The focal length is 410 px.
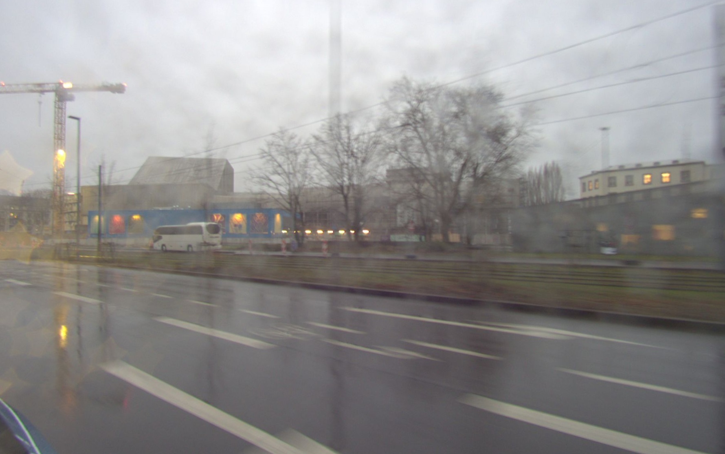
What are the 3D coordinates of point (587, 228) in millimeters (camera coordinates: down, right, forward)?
(120, 19977, 36956)

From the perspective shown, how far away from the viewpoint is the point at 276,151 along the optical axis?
166 ft

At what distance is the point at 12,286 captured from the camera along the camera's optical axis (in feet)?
41.2

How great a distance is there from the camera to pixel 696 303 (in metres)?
7.75

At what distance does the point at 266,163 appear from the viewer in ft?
159

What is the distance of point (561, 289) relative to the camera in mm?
10086

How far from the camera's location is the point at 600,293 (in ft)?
30.8

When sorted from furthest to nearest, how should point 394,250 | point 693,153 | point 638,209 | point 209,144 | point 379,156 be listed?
point 379,156 > point 394,250 > point 638,209 > point 693,153 > point 209,144

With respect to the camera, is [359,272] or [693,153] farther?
[693,153]

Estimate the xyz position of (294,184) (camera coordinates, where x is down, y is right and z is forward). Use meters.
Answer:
(-5.22, -8.58, 50.52)

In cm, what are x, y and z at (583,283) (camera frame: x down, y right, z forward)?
(150, 602, 1134)

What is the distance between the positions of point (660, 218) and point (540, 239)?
30.5 feet

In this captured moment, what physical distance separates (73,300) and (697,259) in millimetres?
32291

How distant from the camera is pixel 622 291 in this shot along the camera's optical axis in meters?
9.73

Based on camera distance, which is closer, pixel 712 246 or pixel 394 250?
pixel 712 246

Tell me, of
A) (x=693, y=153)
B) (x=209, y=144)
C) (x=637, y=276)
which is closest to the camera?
(x=637, y=276)

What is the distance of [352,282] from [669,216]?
108ft

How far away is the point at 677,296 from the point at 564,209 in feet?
104

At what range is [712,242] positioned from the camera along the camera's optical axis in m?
31.5

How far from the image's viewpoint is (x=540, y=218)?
3952 centimetres

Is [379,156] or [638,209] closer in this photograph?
[638,209]

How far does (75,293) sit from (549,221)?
38.1 m

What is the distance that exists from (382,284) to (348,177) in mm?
32329
